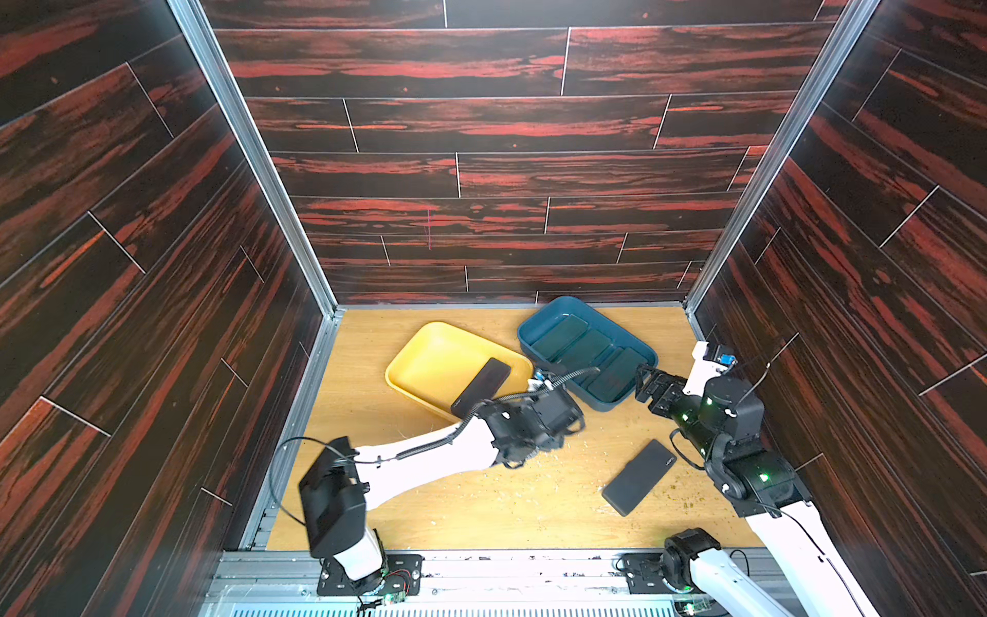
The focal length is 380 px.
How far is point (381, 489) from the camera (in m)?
0.43
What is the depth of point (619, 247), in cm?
107.9
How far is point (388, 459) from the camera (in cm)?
45.3
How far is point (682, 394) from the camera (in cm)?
61.0
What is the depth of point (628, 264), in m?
1.13
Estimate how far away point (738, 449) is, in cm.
50.4
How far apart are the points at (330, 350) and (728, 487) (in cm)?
102.5
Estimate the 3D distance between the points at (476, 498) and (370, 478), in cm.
47.3
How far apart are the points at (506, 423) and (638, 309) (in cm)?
84.6
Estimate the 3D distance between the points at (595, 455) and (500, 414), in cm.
46.7
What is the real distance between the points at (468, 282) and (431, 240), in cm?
18.6
